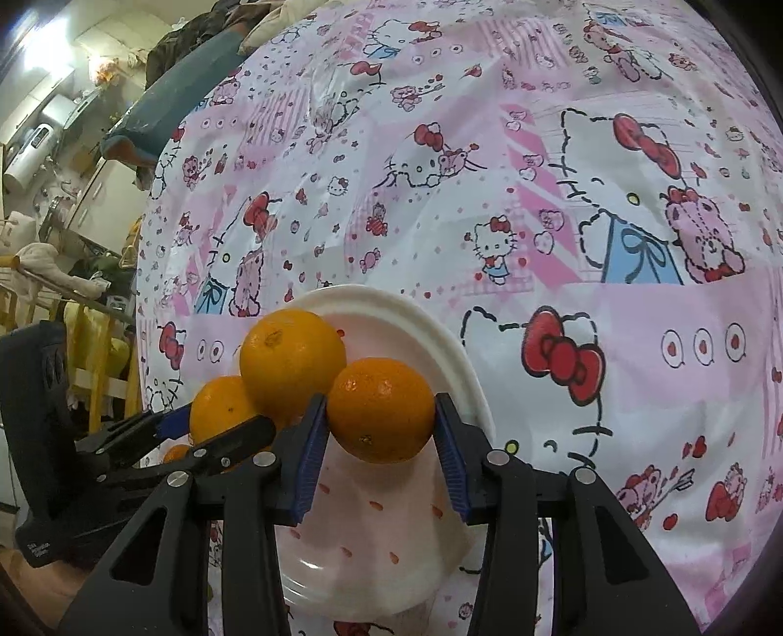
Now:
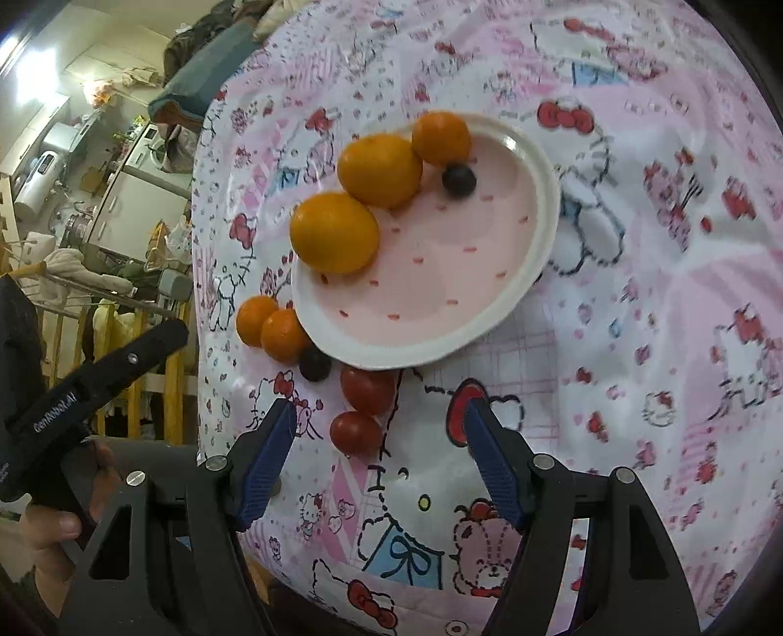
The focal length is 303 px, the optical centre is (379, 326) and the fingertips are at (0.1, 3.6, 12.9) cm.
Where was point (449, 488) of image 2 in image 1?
out of view
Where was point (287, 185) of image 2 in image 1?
[213, 309]
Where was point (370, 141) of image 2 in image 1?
[274, 335]
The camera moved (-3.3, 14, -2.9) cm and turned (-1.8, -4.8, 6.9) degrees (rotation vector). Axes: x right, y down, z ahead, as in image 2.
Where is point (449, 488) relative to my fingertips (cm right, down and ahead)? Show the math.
In image 1: out of view, so can't triangulate
Depth ≈ 14.3 cm
Right of the camera ≈ 3.7 cm
Down from the camera ≈ 8.7 cm
From the fingertips = (right, down, depth) - fingertips = (3.7, 8.7, 14.3) - (0.1, 3.6, 12.9) = (3.6, 5.1, 1.4) cm
Is that point where the fingertips would close? no
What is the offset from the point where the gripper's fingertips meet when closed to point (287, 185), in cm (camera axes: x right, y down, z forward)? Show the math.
In image 1: (213, 309)
Lens distortion: too large to triangulate
Depth ≈ 28.2 cm
Right of the camera ≈ -9.6 cm
Down from the camera ≈ -14.7 cm
From the fingertips = (right, down, depth) - fingertips = (-9.6, -14.7, 28.2) - (0.1, 3.6, 12.9) = (-9.7, -18.3, 15.3) cm
Is that point where the fingertips would close? no
